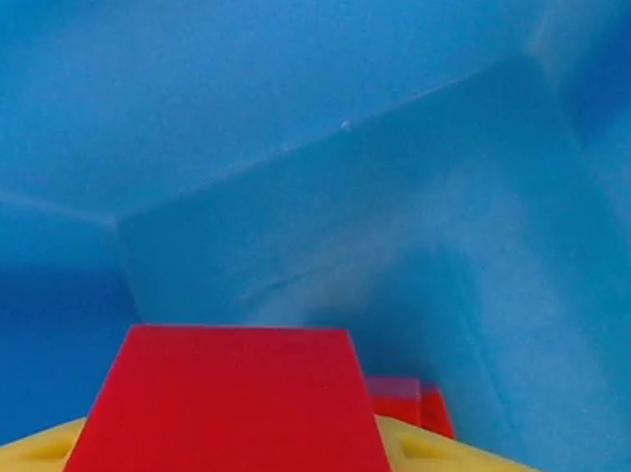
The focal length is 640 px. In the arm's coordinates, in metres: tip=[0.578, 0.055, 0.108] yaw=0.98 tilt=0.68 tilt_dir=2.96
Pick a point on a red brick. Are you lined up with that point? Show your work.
Red brick: pixel (230, 449)
Where the gripper would land if lowered straight down: (239, 447)
Error right in the image ≈ 0.007 m
Error up in the image ≈ 0.005 m
Image right, in the arm's axes = (cos(yaw), sin(yaw)) = (cos(0.98), sin(0.98)) = (0.557, 0.830)
Image up, in the arm's axes = (-sin(yaw), cos(yaw)) = (-0.830, 0.557)
Move = error right × image right + error up × image up = 0.007 × (0.557, 0.830) + 0.005 × (-0.830, 0.557) = (0.000, 0.009) m
New position = tip + move = (0.578, 0.055) + (0.000, 0.009) = (0.578, 0.064) m
Distance to move = √(0.000² + 0.009²) = 0.009 m
Lined up (within 0.02 m)? 0.009 < 0.02, so yes
